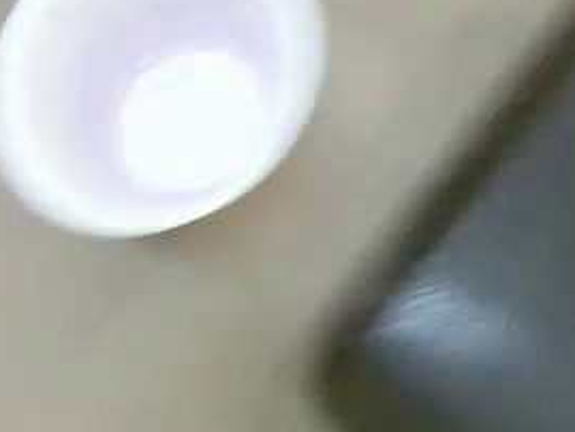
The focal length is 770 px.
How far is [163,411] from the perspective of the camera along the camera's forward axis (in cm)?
34.1

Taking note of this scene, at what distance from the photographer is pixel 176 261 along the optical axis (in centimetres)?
34.3

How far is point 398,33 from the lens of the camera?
34.5cm

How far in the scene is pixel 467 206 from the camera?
0.338 meters

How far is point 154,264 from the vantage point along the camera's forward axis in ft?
1.127

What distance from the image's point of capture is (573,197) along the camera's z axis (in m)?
0.337

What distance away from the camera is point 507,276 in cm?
33.8

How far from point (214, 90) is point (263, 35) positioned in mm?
92

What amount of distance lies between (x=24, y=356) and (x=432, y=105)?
0.217 meters

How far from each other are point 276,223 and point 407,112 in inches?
2.99

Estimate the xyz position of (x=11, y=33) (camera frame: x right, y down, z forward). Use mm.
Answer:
(-91, -61, 241)

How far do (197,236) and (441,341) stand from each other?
4.66 inches

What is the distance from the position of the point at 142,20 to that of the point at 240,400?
17.3 centimetres

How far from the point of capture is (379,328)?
0.339 metres

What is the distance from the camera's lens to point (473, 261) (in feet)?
1.110

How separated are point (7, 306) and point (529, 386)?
0.244m

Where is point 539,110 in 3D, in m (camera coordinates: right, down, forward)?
(0.112, -0.050, 0.339)

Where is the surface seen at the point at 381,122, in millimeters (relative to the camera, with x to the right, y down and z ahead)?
(41, -42, 344)
